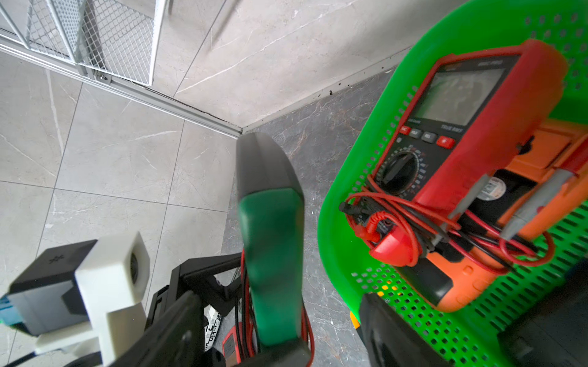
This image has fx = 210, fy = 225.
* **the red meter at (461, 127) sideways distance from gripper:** 12.8 centimeters right
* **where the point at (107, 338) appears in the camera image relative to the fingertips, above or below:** below
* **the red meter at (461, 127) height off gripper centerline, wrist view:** 5.5 centimeters up
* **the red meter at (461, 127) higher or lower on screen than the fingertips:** higher
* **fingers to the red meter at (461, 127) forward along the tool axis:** 8.9 centimeters
